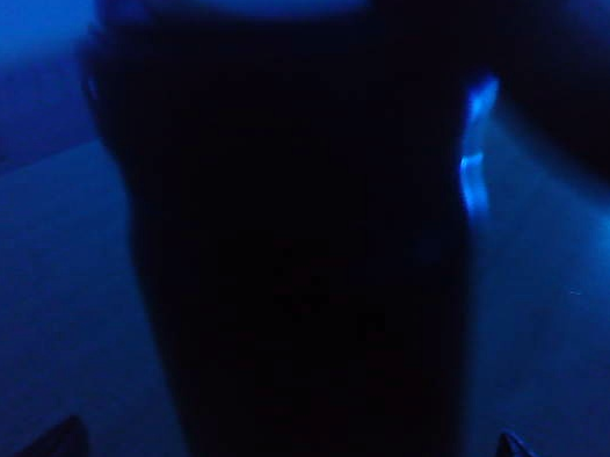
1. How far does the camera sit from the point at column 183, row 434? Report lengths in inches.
The point at column 183, row 434 sits about 10.5 inches away.
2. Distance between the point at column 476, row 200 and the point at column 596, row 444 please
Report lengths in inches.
Best guess: 9.5 inches.
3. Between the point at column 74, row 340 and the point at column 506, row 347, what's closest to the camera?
Should be the point at column 506, row 347.
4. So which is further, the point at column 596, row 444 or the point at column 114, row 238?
It would be the point at column 114, row 238.
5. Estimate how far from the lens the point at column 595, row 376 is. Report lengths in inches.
10.4 inches from the camera.
